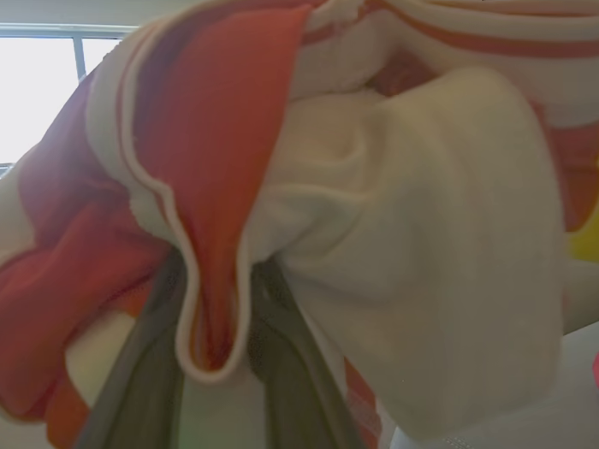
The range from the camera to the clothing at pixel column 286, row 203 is 7.3 cm.
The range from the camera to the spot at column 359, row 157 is 7.5 cm.
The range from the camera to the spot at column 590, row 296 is 103.9 cm.
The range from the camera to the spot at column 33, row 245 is 8.6 cm.
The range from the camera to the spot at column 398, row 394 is 8.4 cm.
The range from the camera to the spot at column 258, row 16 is 7.4 cm.
